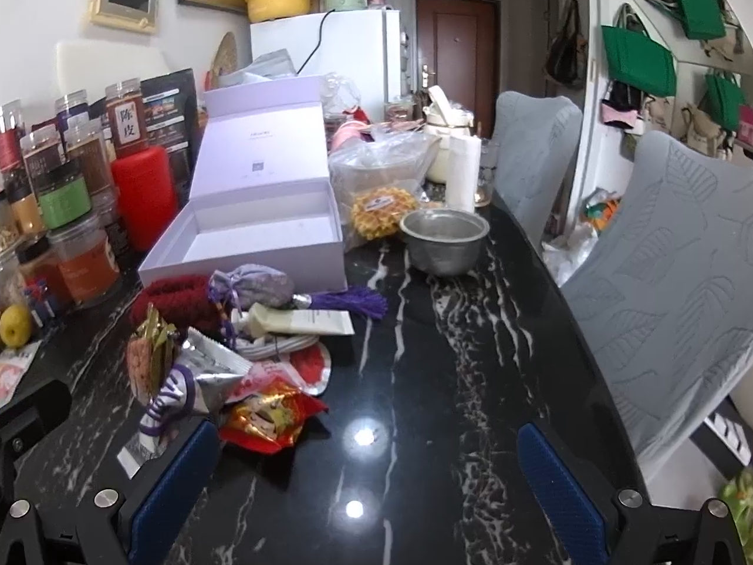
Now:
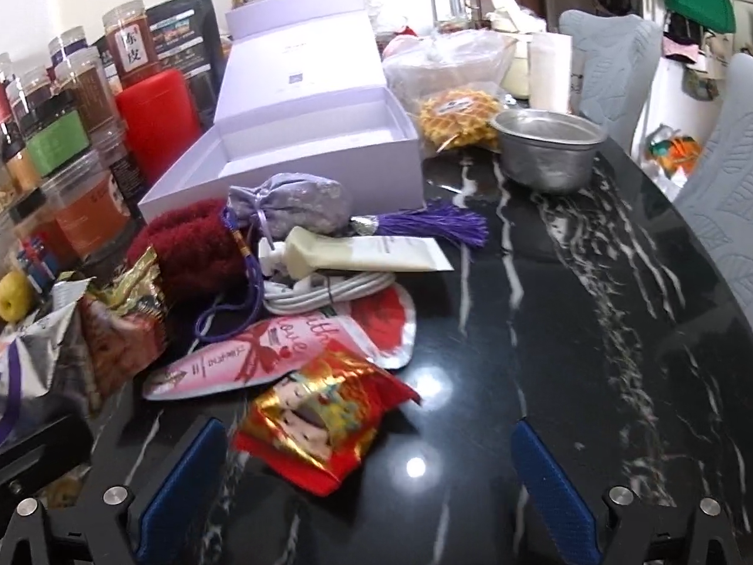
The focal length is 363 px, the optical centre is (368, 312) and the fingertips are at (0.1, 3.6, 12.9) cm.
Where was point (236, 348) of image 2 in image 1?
[217, 380]
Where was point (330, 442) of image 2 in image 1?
[276, 430]
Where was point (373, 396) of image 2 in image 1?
[301, 407]
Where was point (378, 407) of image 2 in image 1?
[303, 413]
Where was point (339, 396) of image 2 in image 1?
[282, 405]
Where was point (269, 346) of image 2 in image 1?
[238, 379]
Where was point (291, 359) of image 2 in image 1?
[252, 388]
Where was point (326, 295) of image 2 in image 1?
[273, 348]
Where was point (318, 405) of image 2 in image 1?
[270, 410]
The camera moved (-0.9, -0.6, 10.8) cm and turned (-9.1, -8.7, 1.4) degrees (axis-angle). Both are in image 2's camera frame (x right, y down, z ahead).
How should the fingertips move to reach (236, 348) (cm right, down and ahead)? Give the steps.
Same point in image 1: (217, 380)
Lens distortion: too large to triangulate
Depth by eye ≈ 18.0 cm
Right of the camera ≈ -6.9 cm
Down from the camera ≈ 1.9 cm
Offset = (right, down, depth) − fingertips = (-6.9, 1.9, 18.0) − (0.1, 3.6, 12.9) = (-7.0, -1.7, 5.1) cm
If I closed now, would that point be between the fingertips? no
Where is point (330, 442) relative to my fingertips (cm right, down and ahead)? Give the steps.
Same point in image 1: (276, 430)
Lens distortion: too large to triangulate
Depth by eye ≈ 12.5 cm
Right of the camera ≈ -1.4 cm
Down from the camera ≈ 4.7 cm
Offset = (right, down, depth) − fingertips = (-1.4, 4.7, 12.5) − (0.1, 3.6, 12.9) = (-1.5, 1.1, -0.4) cm
If I closed now, would that point be between the fingertips? yes
